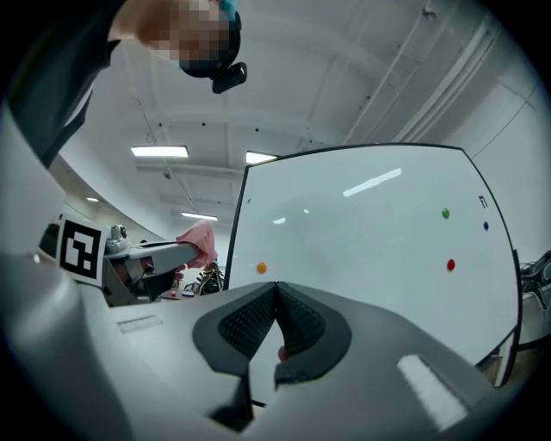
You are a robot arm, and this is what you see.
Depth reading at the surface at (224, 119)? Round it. approx. 7 feet
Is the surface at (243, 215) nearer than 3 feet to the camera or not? yep
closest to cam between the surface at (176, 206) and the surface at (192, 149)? the surface at (192, 149)
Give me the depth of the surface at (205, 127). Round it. approx. 7 feet
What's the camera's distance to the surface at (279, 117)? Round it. approx. 7 feet
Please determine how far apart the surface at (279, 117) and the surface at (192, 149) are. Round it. approx. 7 feet
